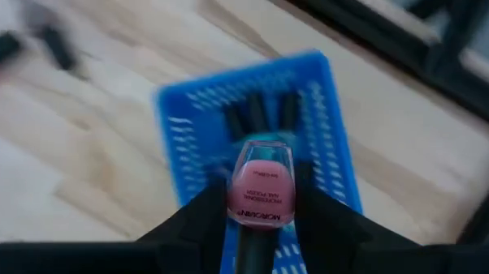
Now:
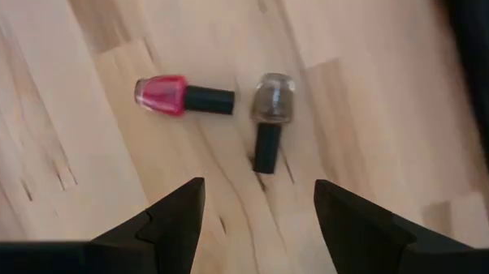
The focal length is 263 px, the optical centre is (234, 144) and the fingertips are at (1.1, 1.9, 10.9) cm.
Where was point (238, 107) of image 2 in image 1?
[24, 39]
